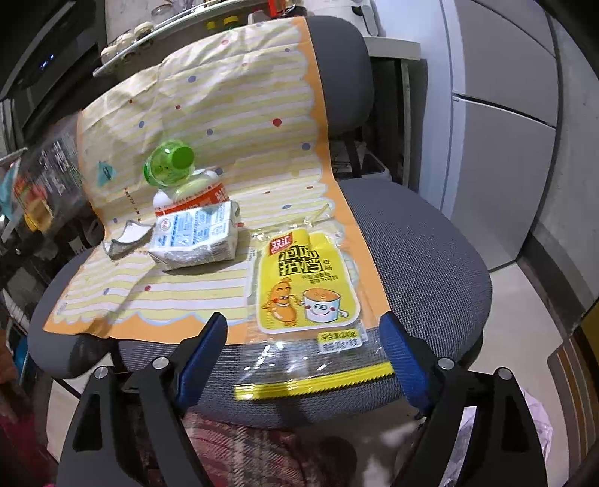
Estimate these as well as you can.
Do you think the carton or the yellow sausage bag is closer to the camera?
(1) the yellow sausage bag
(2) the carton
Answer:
(1)
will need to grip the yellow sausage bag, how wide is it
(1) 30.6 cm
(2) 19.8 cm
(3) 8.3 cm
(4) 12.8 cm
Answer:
(3)
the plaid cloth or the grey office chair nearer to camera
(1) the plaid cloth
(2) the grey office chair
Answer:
(1)
